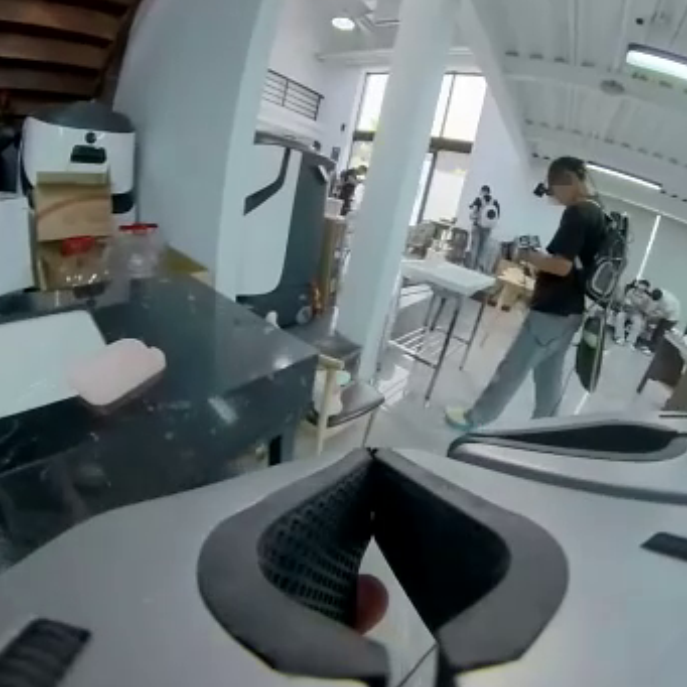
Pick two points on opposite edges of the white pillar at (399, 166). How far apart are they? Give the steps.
True size ≈ 28.2 cm
Endpoints: (370, 161), (420, 171)
Size in pixels = sqrt((420 - 370)^2 + (171 - 161)^2) = 51 px
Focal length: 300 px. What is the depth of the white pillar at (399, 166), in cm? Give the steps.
Depth = focal length * true size / size in pixels = 300 * 28.2 / 51 = 165.9 cm
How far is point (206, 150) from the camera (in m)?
1.014
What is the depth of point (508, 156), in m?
5.259
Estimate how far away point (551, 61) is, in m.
2.253
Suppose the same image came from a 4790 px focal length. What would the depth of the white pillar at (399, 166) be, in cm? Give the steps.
Depth = focal length * true size / size in pixels = 4790 * 28.2 / 51 = 2648.6 cm
